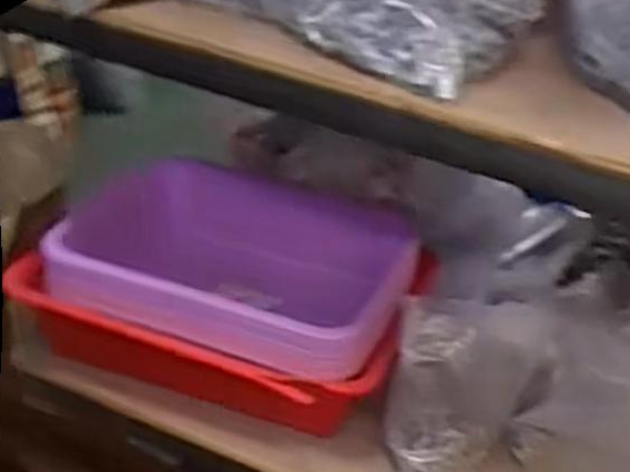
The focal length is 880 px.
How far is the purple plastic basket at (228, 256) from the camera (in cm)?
84.6
